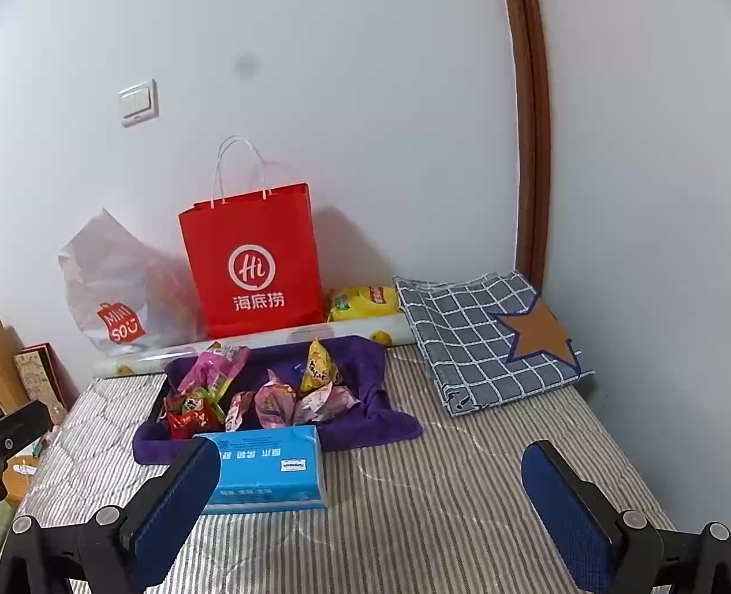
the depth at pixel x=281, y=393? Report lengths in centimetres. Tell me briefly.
Close to 43.7 centimetres.
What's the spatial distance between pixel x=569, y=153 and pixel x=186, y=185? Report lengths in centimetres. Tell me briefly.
It comes to 75.1 centimetres.
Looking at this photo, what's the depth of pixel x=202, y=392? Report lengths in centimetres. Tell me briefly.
Pixel x=202, y=392 sits about 44.9 centimetres away.
